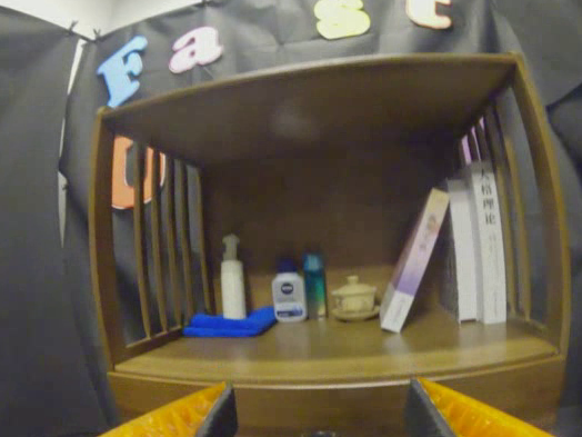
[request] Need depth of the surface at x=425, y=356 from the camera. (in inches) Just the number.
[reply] 14
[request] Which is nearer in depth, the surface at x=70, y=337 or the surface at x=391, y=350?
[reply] surface at x=391, y=350
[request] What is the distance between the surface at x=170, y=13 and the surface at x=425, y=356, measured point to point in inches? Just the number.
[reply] 71
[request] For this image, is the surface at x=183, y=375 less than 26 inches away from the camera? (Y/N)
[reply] Y
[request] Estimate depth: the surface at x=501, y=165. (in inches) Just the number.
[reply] 17
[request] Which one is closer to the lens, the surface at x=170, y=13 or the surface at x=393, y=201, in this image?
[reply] surface at x=393, y=201
